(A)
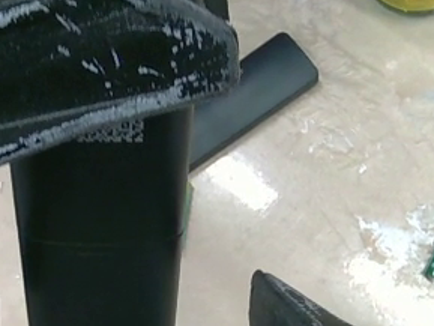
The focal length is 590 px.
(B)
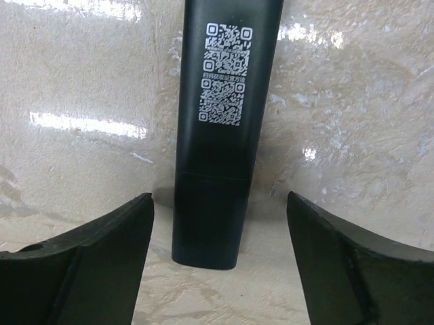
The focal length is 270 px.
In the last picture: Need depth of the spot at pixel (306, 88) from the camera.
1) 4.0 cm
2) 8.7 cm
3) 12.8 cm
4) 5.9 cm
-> 3)
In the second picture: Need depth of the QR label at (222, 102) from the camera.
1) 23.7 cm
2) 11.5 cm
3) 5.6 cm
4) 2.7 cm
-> 2)
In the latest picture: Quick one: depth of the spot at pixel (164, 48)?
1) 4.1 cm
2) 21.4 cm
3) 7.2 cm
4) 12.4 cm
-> 4)
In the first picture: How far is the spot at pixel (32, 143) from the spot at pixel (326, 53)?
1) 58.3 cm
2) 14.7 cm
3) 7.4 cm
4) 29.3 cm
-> 4)
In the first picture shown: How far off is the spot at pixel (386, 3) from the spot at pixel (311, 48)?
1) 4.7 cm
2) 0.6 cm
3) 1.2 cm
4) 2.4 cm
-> 1)
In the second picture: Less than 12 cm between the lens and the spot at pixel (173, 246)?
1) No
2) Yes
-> 1)
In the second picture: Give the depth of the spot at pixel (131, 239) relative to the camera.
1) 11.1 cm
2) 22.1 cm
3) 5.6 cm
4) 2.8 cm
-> 1)
